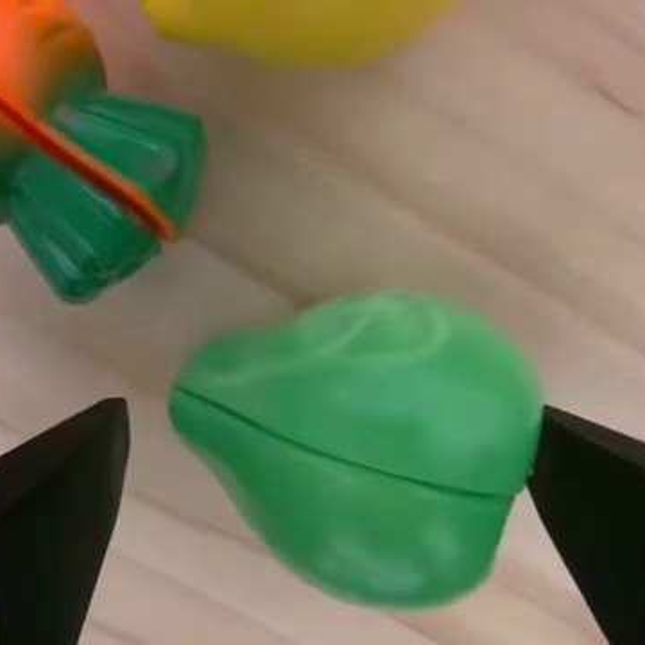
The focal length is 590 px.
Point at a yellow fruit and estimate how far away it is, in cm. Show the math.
Location: (283, 29)
Edge pixels: (160, 31), (416, 31)
Span in pixels = 416 - 160 = 256 px
Actual span ≈ 3.4 cm
Distance from the camera = focal length × actual span / span in pixels = 590 × 3.4 / 256 = 7.8 cm
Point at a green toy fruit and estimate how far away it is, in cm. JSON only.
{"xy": [355, 412], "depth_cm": 7.6}
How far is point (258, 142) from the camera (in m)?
0.11
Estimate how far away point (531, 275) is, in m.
0.11
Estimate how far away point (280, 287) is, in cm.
11.4
